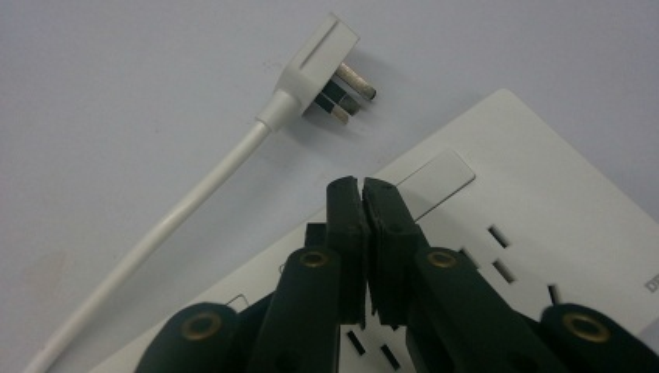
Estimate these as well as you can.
* **depth diff the point at (19, 260) - the point at (397, 237) (cm):** 8
